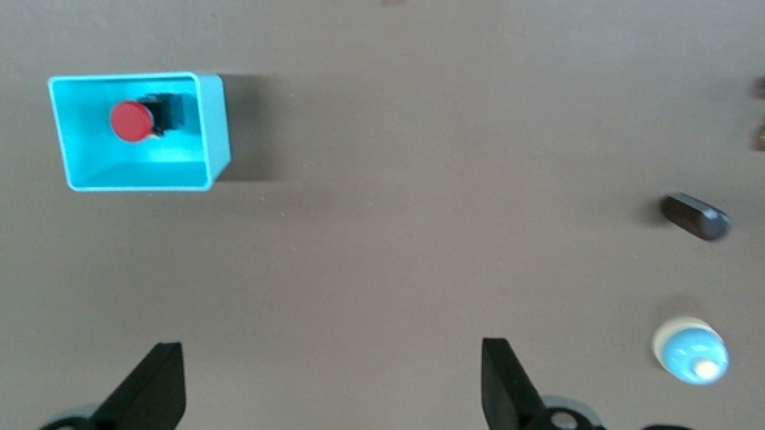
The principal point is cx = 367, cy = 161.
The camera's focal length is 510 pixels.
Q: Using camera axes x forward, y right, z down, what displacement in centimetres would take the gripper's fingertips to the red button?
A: 28.2, -20.0, -9.9
